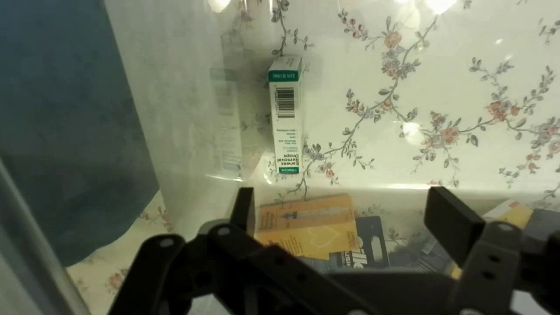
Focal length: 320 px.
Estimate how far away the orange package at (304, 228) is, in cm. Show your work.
Real span ~ 6.8 cm
Edge pixels: (301, 200), (309, 257)
Apparent span = sqrt((309 - 301)**2 + (257 - 200)**2) = 58 px
Depth = focal length * real span / apparent span = 320 * 6.8 / 58 = 37.5 cm
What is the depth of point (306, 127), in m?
0.343
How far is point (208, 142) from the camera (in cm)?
35.0
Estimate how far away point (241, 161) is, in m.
0.364
